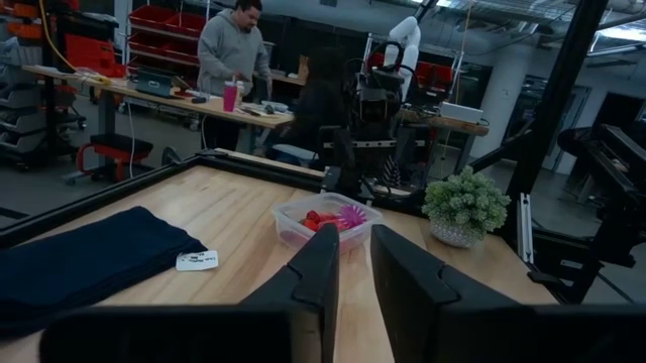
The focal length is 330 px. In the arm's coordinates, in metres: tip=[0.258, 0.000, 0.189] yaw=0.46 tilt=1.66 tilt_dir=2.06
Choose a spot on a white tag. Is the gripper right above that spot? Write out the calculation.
White tag: pixel (198, 261)
Spot straight below the gripper: below the picture
Error right in the picture ≈ -0.134 m
Error up in the picture ≈ 0.282 m
Picture right, in the arm's axes = (cos(yaw), sin(yaw)) = (cos(0.46), sin(0.46)) = (0.896, 0.444)
Picture up, in the arm's axes = (-sin(yaw), cos(yaw)) = (-0.444, 0.896)
Move = error right × picture right + error up × picture up = -0.134 × (0.896, 0.444) + 0.282 × (-0.444, 0.896) = (-0.245, 0.193) m
New position = tip + move = (0.258, 0.000) + (-0.245, 0.193) = (0.013, 0.193) m
Distance to move = √((-0.245)² + 0.193²) = 0.312 m
Lined up (within 0.02 m)? 0.312 ≥ 0.02, so no
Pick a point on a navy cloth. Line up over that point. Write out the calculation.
Navy cloth: pixel (71, 268)
Spot straight below the gripper: below the picture
Error right in the picture ≈ -0.244 m
Error up in the picture ≈ 0.210 m
Picture right, in the arm's axes = (cos(yaw), sin(yaw)) = (cos(0.46), sin(0.46)) = (0.896, 0.444)
Picture up, in the arm's axes = (-sin(yaw), cos(yaw)) = (-0.444, 0.896)
Move = error right × picture right + error up × picture up = -0.244 × (0.896, 0.444) + 0.210 × (-0.444, 0.896) = (-0.312, 0.080) m
New position = tip + move = (0.258, 0.000) + (-0.312, 0.080) = (-0.054, 0.080) m
Distance to move = √((-0.312)² + 0.080²) = 0.322 m
Lined up already (within 0.02 m)? 0.322 ≥ 0.02, so no
